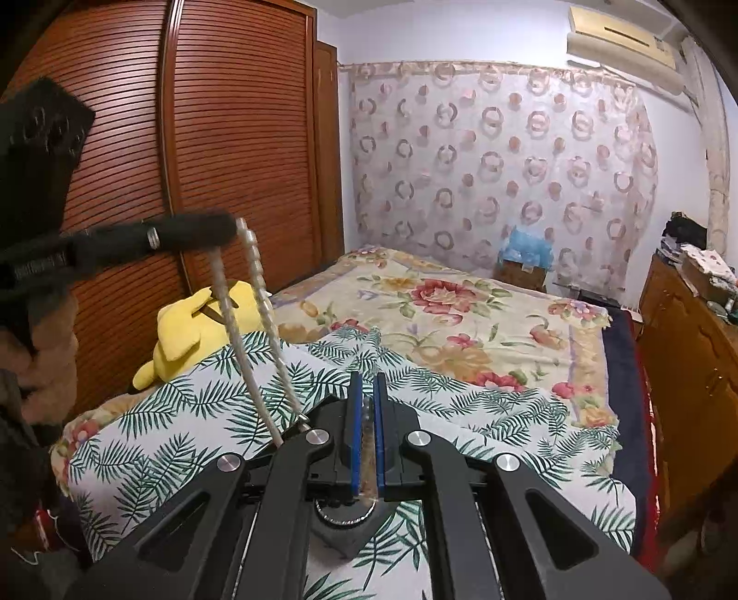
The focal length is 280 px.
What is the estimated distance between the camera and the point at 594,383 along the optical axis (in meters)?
0.673

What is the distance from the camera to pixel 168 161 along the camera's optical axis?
63.5 centimetres

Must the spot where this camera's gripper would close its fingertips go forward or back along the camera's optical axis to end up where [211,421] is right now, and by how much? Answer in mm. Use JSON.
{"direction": "forward", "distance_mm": 203}

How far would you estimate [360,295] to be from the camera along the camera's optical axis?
116.9 cm

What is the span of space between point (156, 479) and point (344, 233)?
233.0 centimetres

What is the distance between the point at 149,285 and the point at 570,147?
229.9 cm

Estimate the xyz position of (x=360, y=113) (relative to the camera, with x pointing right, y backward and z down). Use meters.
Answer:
(-0.050, -1.850, -1.562)

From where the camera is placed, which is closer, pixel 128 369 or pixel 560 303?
pixel 128 369

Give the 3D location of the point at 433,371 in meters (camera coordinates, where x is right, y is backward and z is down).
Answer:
(0.191, -0.791, 0.171)

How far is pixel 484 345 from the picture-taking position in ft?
2.914

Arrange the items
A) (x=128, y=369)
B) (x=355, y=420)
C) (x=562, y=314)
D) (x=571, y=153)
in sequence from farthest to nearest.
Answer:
(x=571, y=153) > (x=562, y=314) > (x=128, y=369) > (x=355, y=420)

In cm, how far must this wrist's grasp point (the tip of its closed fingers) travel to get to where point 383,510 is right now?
19.1

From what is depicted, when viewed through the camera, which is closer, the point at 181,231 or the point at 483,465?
the point at 483,465

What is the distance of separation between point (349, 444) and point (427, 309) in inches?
41.07

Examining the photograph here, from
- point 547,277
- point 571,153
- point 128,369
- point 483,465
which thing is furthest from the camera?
point 547,277

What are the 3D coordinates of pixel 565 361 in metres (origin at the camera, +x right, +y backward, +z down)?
(0.666, -0.779, 0.168)

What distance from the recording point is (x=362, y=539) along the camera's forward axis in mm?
206

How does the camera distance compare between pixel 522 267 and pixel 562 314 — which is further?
pixel 522 267

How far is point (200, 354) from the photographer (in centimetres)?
63.2

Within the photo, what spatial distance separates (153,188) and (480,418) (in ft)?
3.788

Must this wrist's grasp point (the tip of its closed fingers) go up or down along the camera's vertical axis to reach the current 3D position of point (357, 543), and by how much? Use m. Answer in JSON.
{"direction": "down", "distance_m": 0.182}

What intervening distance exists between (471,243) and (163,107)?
1.982m

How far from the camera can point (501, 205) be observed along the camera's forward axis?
1709mm

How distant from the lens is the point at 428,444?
7.6 cm

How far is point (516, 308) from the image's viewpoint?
1070 mm

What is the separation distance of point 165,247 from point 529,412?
2.315 ft

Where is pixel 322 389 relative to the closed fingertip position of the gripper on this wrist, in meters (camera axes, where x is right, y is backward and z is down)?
(-0.064, -0.258, 0.073)
